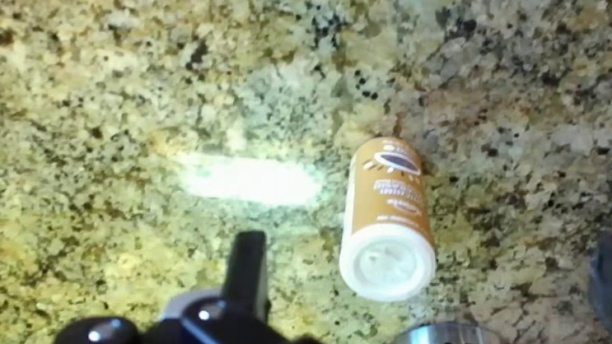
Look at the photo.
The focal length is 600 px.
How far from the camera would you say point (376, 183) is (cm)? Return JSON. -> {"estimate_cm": 34.9}
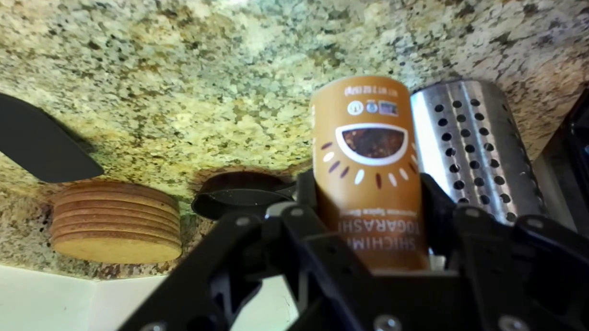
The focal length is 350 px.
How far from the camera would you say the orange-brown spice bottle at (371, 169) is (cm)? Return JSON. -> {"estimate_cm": 14.0}
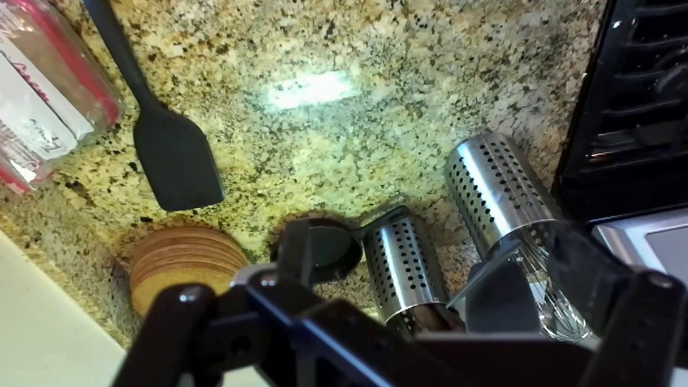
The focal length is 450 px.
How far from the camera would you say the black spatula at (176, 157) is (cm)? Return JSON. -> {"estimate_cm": 61.4}
